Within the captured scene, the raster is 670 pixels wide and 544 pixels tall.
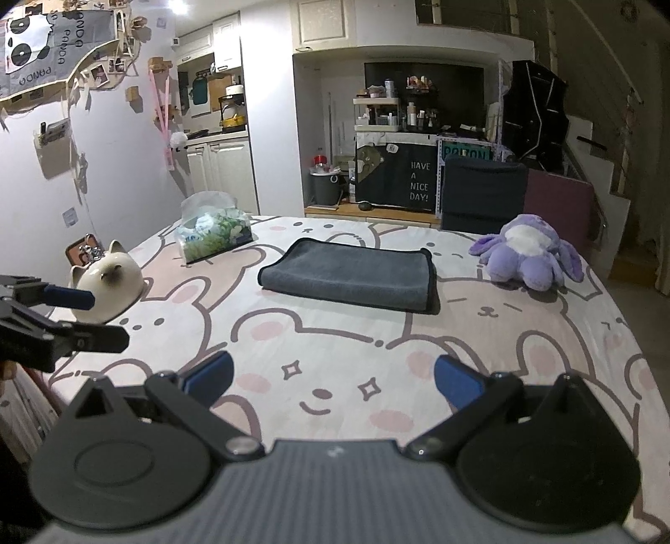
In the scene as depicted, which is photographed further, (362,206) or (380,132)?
(362,206)

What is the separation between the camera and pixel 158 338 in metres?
0.444

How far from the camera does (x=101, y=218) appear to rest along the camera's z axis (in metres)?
0.894

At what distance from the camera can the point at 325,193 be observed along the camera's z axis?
241.4cm

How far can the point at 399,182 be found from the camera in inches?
86.40

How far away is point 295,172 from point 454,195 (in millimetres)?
1452

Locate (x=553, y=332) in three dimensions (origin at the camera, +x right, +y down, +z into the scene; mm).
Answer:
(348, 76, 405)

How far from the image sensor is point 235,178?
252.5 centimetres

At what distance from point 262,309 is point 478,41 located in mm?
2075

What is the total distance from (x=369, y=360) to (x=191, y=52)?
3.038 meters

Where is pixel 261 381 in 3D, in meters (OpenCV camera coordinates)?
(-0.093, 0.123, 0.371)

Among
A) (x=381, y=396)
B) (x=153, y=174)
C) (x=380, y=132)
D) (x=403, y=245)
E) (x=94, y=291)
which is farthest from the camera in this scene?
(x=380, y=132)

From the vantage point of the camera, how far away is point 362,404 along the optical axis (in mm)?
339

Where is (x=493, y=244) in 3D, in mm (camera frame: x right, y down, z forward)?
(336, -84, 599)

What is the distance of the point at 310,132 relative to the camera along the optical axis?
228.5 cm

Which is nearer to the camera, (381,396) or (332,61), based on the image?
(381,396)

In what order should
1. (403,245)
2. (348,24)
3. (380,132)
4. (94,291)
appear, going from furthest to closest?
(380,132)
(348,24)
(403,245)
(94,291)

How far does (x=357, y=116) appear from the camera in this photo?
212.3 centimetres

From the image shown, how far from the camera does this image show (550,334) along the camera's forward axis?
1.317 feet

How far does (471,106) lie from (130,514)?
2652 mm

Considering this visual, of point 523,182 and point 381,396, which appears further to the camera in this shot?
point 523,182

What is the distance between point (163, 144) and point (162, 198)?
24.1 cm

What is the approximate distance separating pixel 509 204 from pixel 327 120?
1.831 metres
